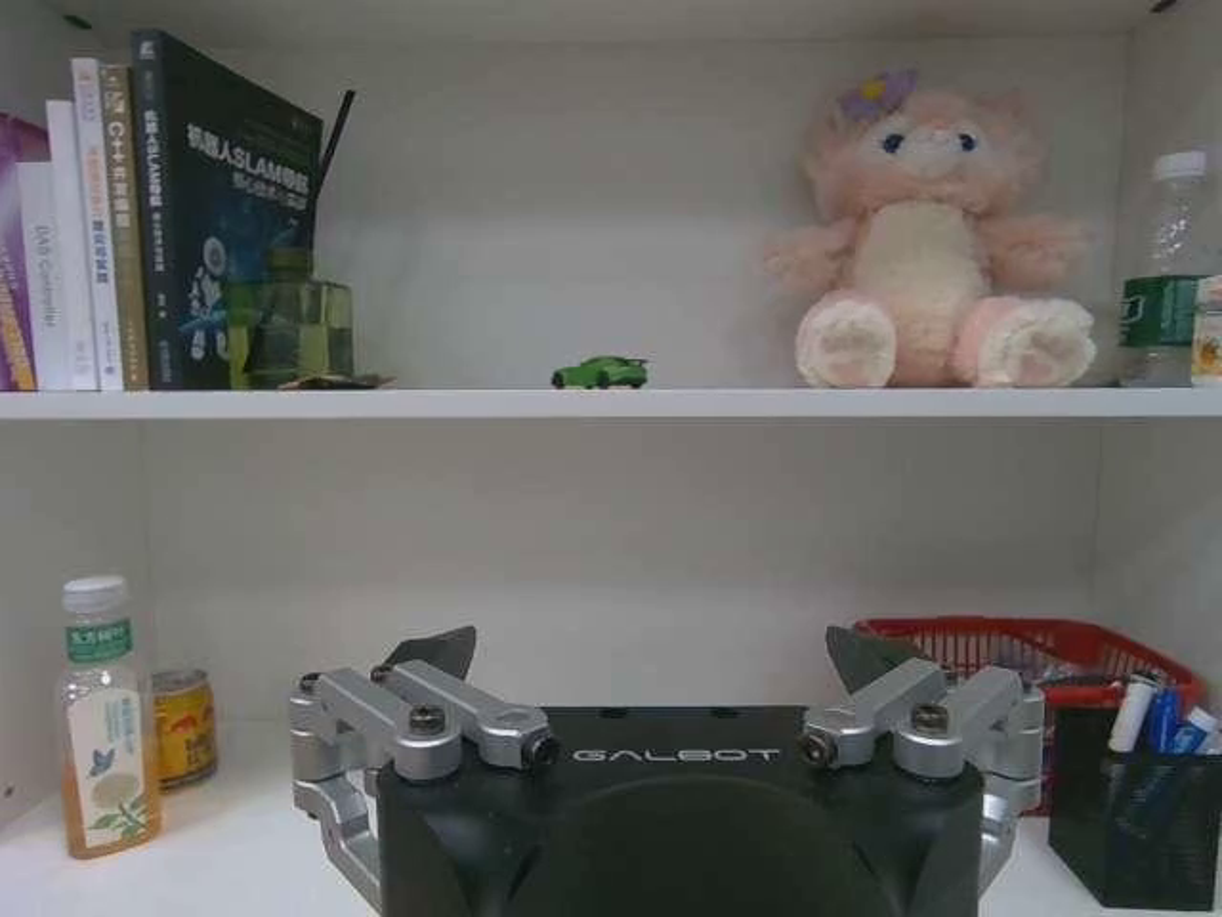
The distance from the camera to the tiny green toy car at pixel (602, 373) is 55.1 centimeters.
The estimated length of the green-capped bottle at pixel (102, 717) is 20.8 centimeters.
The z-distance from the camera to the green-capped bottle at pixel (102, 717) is 54.5 centimeters.
